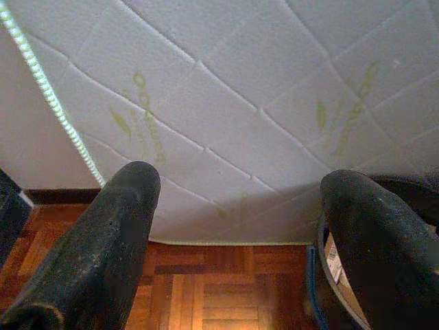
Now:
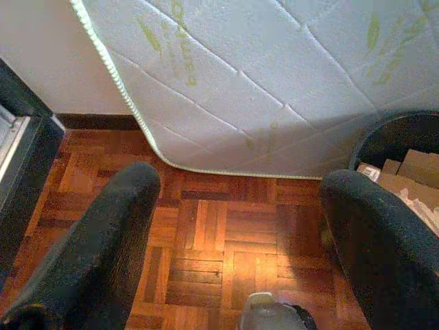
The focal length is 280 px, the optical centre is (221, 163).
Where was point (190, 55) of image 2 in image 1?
[158, 136]
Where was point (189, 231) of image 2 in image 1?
[164, 311]
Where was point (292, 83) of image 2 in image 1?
[256, 157]
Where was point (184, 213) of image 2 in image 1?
[158, 290]
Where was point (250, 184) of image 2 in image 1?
[226, 254]
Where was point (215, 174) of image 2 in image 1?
[190, 245]
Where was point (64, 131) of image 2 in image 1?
[32, 208]
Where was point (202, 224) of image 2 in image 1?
[178, 302]
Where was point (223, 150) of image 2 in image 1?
[196, 222]
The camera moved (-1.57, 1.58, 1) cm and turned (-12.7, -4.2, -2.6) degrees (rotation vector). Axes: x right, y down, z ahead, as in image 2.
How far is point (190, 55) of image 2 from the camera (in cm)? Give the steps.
In image 1: (158, 136)
Lens distortion: small
With the camera's turn undone = (158, 136) rotated by (12.7, 4.2, 2.6) degrees = (180, 69)
Shift in y = 69 − 55 = 14 px
Pixels from centre = 69 − 163 = -94 px
Depth = (focal length × move down − pixels from centre × move ahead) ÷ shift = (280 × 1.58 − (-94) × 1) ÷ 14 = (442.4 − (-94)) ÷ 14 = 536.4 ÷ 14 = 38.3 cm
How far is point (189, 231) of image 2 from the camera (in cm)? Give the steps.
In image 1: (164, 311)
Lens distortion: small
With the camera's turn undone = (164, 311) rotated by (12.7, 4.2, 2.6) degrees = (184, 236)
Shift in x = 184 − 189 = -5 px, too small to triangulate
Depth by eye ≈ 68.6 cm
